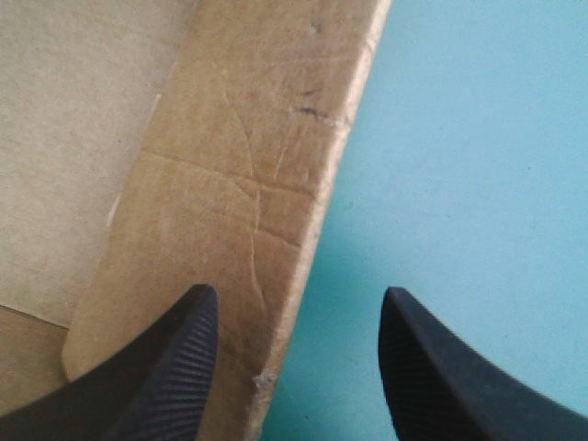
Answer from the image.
How far back from the lens is point (x=288, y=404)?
Answer:
~218 mm
Depth comparison between point (x=37, y=338) and point (x=242, y=164): which is farther?
Answer:
Point (x=37, y=338)
If I'm looking through this camera, how far away is point (x=556, y=19)?
Answer:
~222 mm
I'm trying to figure out if point (x=46, y=411) or point (x=498, y=310) is closer to the camera. Which?
Answer:
Point (x=46, y=411)
Tell me how far into the scene point (x=359, y=413) sits, measured from the camera.
Answer:
~216 mm
How much is the distance from point (x=556, y=19) to point (x=242, y=164)?
Answer:
~180 mm
